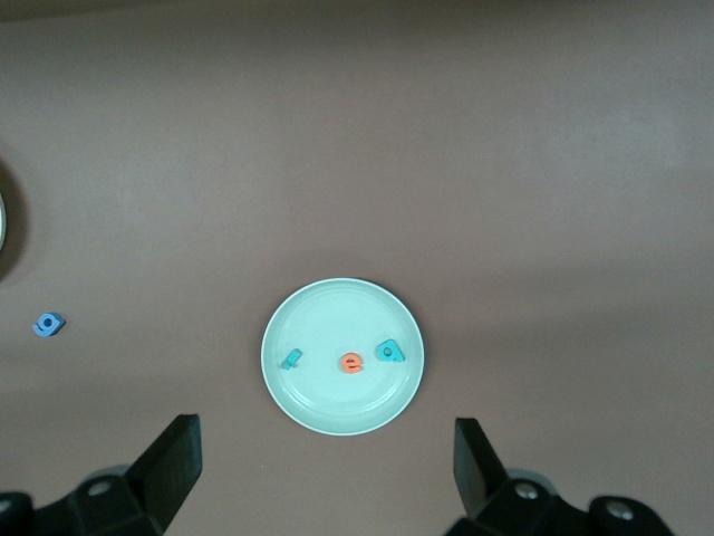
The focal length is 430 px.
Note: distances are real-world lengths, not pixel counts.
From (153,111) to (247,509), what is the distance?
0.528 meters

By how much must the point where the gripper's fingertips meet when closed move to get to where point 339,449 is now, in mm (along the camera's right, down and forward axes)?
(-16, 176, 402)

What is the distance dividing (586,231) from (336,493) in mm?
466

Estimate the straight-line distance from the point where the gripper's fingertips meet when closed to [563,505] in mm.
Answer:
84

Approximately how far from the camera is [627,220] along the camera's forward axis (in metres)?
0.526

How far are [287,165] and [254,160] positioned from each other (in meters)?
0.040

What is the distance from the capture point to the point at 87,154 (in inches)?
20.62

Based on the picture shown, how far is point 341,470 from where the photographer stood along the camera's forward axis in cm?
56.9

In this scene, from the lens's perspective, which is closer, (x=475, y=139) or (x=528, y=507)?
(x=528, y=507)

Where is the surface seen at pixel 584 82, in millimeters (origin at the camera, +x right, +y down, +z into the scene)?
(266, -223, 508)

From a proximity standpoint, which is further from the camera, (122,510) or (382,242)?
(382,242)

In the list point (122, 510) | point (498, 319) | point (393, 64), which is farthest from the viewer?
point (498, 319)

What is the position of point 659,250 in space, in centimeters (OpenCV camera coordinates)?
(37.2, -2.4, 53.0)

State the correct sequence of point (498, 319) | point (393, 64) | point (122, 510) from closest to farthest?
point (122, 510)
point (393, 64)
point (498, 319)

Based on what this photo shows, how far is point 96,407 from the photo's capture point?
1.846 ft

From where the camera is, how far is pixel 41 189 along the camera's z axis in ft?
1.737

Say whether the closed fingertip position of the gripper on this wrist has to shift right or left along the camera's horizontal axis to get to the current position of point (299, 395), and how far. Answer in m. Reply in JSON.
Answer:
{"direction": "left", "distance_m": 0.066}

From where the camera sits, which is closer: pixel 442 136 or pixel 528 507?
pixel 528 507

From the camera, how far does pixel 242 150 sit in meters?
0.521

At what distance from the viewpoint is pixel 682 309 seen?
537mm

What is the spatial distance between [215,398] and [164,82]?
0.397 meters

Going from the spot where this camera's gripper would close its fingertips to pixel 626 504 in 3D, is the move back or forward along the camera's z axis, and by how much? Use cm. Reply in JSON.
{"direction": "back", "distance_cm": 6.8}

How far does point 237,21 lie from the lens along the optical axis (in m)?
0.504

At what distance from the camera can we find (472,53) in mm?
505

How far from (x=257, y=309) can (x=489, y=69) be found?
40.4cm

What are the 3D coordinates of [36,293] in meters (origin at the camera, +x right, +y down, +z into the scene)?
(-0.413, 0.030, 0.545)

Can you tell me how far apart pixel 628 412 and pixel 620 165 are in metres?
0.314
